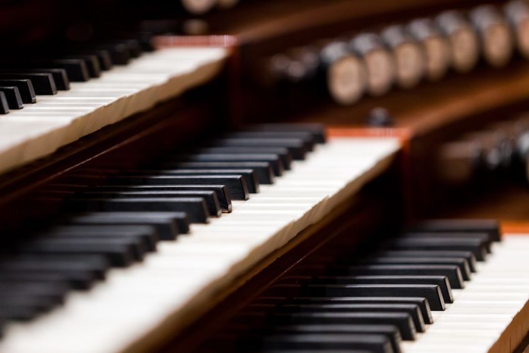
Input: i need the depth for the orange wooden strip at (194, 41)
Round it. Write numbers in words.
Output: Eighty-three centimetres
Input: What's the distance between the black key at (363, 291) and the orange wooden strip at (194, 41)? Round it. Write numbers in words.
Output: Twenty-one centimetres
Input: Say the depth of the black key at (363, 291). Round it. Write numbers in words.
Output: Sixty-nine centimetres
